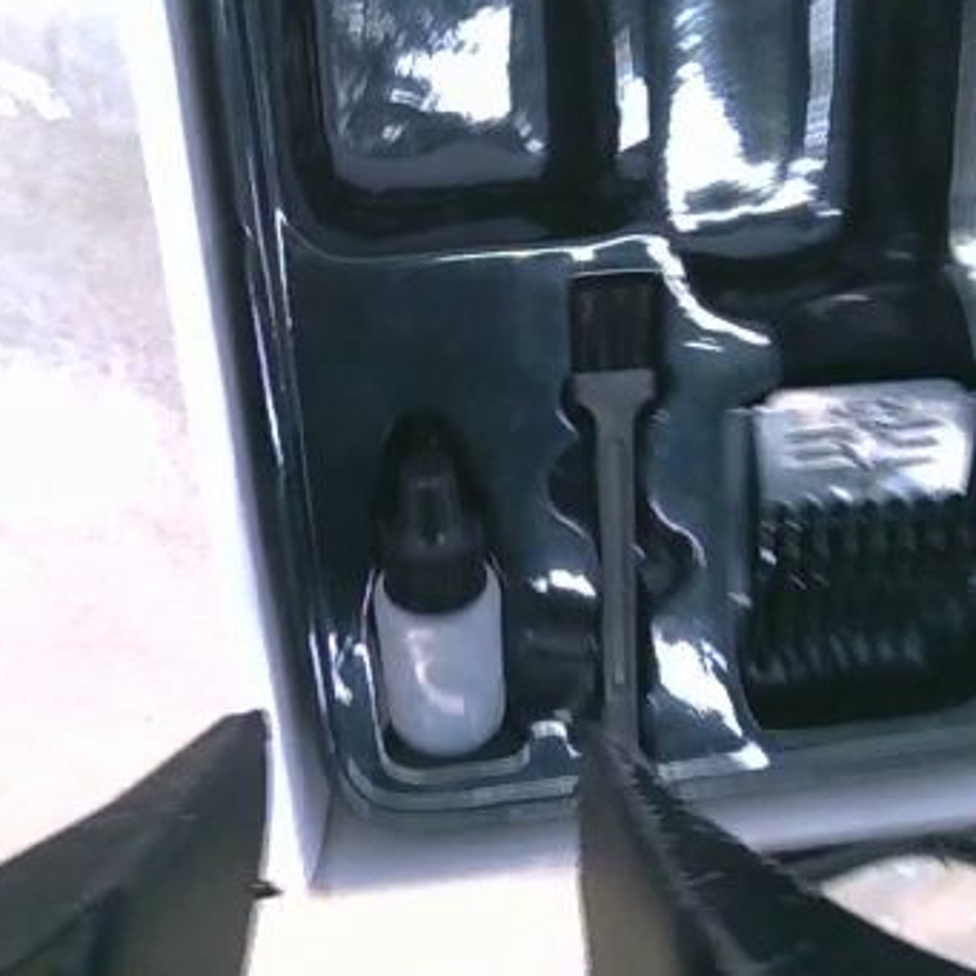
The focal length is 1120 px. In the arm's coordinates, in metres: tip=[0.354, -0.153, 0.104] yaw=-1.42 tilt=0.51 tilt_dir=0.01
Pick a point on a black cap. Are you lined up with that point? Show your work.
Black cap: at (436, 568)
Going straight down, the gripper lands at: (411, 635)
Offset right in the picture ≈ 0.004 m
Offset up in the picture ≈ 0.012 m
Picture right, in the arm's axes = (cos(yaw), sin(yaw)) = (cos(-1.42), sin(-1.42)) = (0.150, -0.989)
Picture up, in the arm's axes = (-sin(yaw), cos(yaw)) = (0.989, 0.150)
Move = offset right × picture right + offset up × picture up = 0.004 × (0.150, -0.989) + 0.012 × (0.989, 0.150) = (0.012, -0.002) m
New position = tip + move = (0.354, -0.153) + (0.012, -0.002) = (0.366, -0.155) m
Length of the move = √(0.012² + (-0.002)²) = 0.012 m
Lined up (within 0.02 m)? 0.012 < 0.02, so yes
